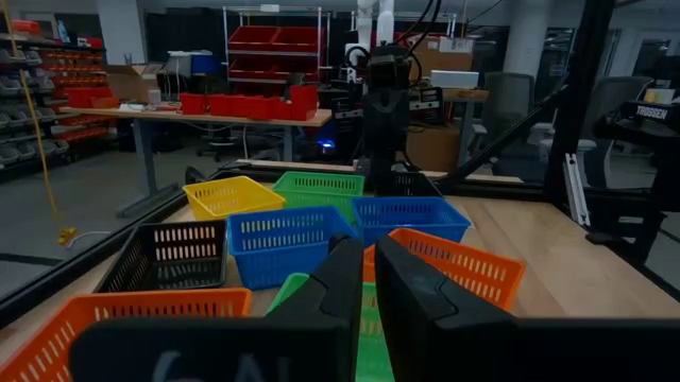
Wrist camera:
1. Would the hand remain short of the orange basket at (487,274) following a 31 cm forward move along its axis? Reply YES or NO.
NO.
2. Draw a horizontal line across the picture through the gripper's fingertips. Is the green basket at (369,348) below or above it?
Below.
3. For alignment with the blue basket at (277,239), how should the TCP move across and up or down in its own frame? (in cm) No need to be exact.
Left: 11 cm; down: 18 cm.
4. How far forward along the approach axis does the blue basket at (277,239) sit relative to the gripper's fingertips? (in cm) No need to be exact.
35 cm.
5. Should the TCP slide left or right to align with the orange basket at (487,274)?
Right.
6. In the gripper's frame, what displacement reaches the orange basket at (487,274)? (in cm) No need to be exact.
Right: 13 cm; down: 13 cm; forward: 19 cm.
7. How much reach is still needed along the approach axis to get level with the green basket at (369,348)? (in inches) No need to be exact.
6 in.
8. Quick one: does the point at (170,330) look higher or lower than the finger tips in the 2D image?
Lower.
